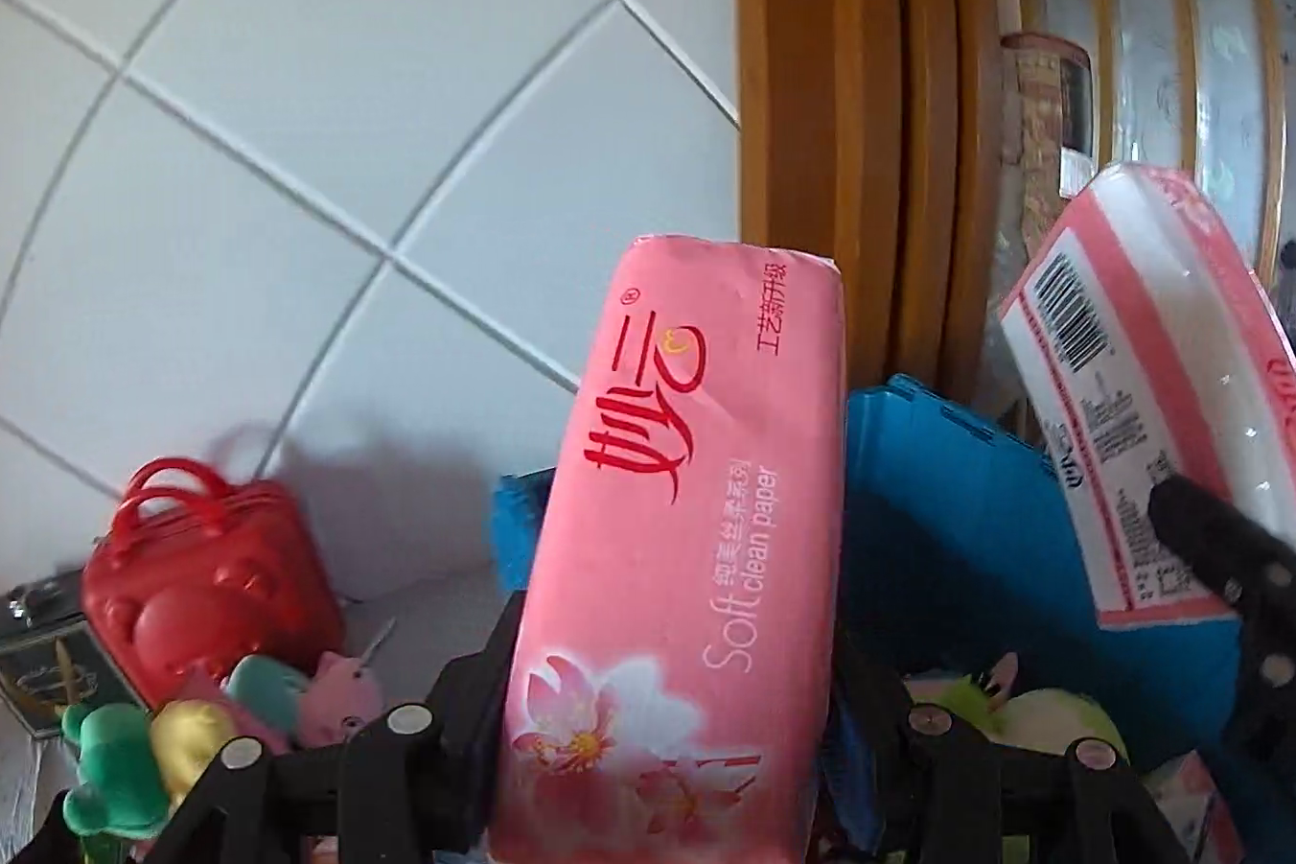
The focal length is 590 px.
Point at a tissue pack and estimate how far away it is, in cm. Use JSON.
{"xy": [676, 575], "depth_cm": 8.8}
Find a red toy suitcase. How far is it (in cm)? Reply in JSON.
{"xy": [206, 566], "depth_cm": 44.2}
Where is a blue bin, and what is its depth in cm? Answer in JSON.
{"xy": [954, 537], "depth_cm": 45.2}
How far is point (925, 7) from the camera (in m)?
0.632
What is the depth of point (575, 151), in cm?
65.5
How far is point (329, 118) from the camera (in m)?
0.474
